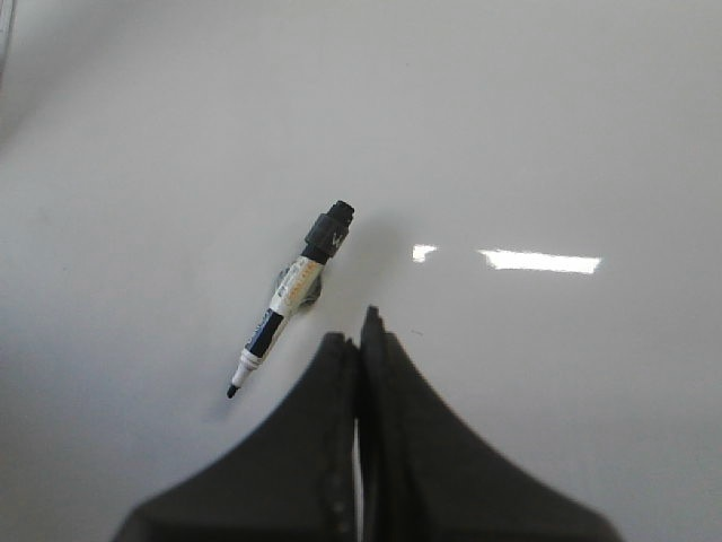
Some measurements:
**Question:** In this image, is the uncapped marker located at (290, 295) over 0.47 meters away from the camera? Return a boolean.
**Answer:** False

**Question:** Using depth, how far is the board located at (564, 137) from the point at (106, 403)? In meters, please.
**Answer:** 0.350 meters.

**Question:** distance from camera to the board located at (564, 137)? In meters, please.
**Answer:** 0.375 meters.

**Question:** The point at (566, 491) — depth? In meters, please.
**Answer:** 0.354 meters.

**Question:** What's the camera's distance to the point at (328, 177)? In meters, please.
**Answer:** 0.374 meters.

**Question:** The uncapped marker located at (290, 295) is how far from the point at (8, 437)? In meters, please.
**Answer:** 0.214 meters.

